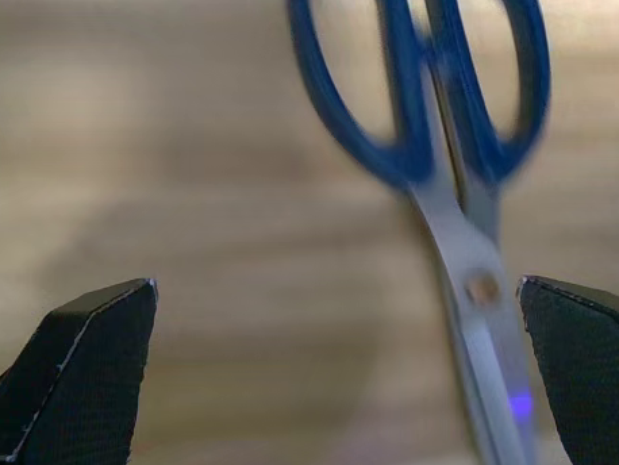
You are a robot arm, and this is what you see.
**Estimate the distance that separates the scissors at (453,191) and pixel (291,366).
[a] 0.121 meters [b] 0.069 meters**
b

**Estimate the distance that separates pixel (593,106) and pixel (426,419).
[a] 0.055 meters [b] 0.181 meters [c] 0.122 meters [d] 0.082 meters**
c

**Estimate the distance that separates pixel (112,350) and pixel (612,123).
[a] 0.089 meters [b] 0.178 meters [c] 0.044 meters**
b

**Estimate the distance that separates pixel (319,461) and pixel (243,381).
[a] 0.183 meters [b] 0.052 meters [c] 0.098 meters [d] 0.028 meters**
d

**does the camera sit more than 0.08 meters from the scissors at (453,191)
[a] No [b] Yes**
b

